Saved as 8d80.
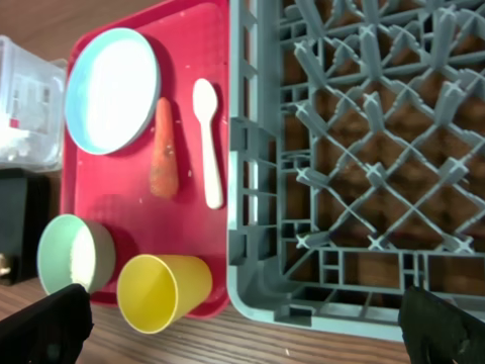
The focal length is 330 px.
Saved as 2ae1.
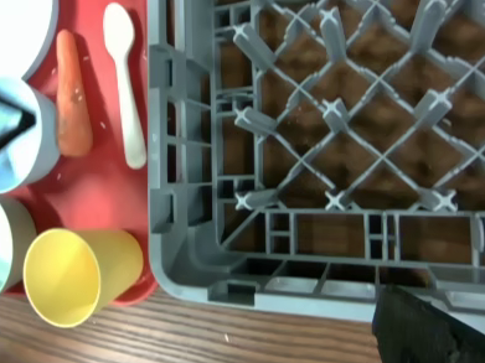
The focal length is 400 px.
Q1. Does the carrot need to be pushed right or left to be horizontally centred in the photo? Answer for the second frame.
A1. right

